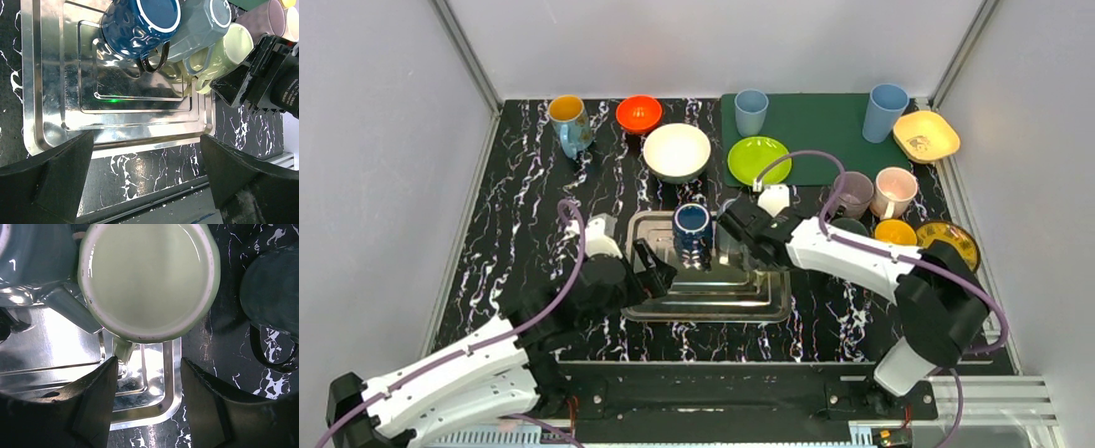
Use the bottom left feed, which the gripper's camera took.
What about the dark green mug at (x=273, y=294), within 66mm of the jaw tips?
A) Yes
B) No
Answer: B
